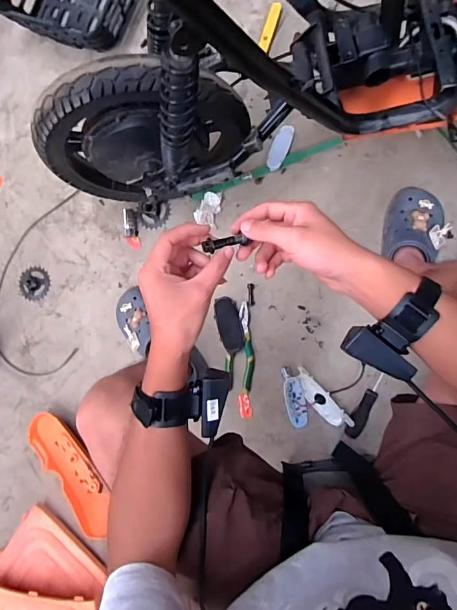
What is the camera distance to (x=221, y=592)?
437 millimetres

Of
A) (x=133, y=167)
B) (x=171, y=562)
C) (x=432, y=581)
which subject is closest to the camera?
(x=432, y=581)

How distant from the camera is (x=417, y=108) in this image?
2.000 ft

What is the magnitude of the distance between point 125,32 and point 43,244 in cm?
56.9

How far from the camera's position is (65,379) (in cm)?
95.8

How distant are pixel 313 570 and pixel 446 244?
2.264 feet

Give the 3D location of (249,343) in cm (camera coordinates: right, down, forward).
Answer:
(4.7, 8.5, 87.8)

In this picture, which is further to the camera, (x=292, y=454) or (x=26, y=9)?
(x=26, y=9)

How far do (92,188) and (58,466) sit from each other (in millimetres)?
647

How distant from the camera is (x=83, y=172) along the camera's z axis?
79.2cm

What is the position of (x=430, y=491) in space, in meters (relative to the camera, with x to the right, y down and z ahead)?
(0.222, 0.205, 0.436)

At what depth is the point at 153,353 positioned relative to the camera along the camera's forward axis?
0.398 meters

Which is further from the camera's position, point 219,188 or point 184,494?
point 219,188

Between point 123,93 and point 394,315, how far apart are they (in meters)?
0.490

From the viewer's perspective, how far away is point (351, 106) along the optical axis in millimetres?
700

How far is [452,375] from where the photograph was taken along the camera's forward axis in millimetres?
379

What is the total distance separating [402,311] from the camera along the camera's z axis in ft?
1.194

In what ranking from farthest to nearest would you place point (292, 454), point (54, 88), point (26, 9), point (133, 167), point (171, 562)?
point (26, 9), point (292, 454), point (133, 167), point (54, 88), point (171, 562)

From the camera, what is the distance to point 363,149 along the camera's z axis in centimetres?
88.9

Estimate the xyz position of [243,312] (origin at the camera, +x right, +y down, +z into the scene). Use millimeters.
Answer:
(33, 17, 892)

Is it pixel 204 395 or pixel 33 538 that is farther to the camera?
pixel 33 538

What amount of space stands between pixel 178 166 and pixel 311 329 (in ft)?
1.460

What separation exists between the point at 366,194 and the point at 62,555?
3.506 ft
